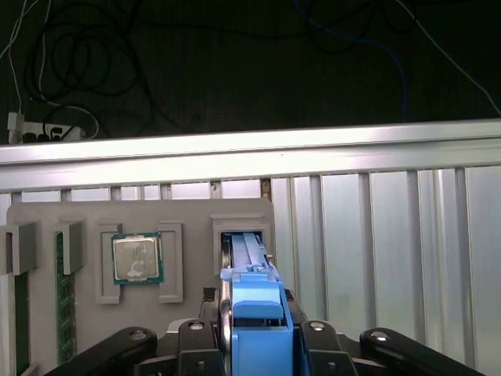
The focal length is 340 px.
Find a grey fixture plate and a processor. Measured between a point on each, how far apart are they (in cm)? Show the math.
Grey fixture plate: at (194, 220), depth ~ 26.5 cm
Processor: at (137, 260), depth ~ 25.2 cm
Gap in the image plane ~ 4.9 cm
Depth gap = 26.5 - 25.2 = 1.3 cm
Total distance = sqrt(gap in the image plane**2 + depth gap**2) = sqrt(4.9**2 + 1.3**2) = 5.1 cm
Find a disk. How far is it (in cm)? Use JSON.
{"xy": [252, 301], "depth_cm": 11.8}
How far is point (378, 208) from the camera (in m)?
0.276
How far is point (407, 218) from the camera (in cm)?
27.7
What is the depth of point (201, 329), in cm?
10.7
